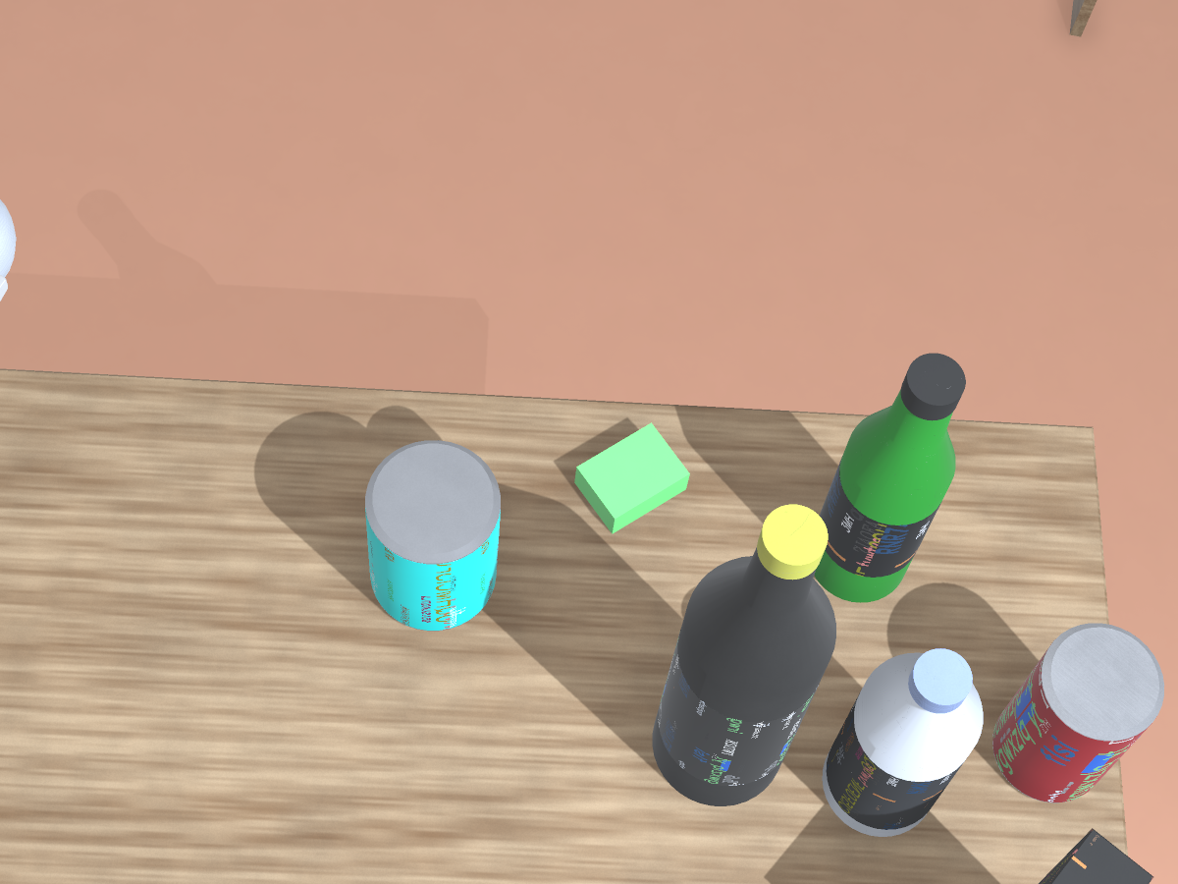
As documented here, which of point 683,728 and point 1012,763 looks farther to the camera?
point 1012,763

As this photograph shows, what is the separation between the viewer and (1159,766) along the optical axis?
2267 mm

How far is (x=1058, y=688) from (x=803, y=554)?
242mm

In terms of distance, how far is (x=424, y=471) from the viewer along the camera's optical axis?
1.199m

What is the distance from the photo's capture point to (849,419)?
1.354 metres

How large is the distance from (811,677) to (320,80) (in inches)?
64.78

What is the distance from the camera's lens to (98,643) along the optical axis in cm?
126.0

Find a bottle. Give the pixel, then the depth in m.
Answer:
[890,484], 1.167 m

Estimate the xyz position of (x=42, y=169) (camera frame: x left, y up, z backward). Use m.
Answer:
(0.623, 0.310, -2.495)

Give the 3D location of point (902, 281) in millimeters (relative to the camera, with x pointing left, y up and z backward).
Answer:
(-358, 183, -2501)

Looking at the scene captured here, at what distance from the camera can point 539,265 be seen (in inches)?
97.66

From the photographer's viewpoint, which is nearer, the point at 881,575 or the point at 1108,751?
the point at 1108,751

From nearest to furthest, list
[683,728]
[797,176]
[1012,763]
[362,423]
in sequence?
[683,728] → [1012,763] → [362,423] → [797,176]

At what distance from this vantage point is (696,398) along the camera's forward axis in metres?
2.420

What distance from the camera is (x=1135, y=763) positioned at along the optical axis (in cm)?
226.7

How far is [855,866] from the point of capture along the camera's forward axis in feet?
4.038

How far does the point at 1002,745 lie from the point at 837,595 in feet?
0.433

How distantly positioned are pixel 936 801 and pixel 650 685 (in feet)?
0.580
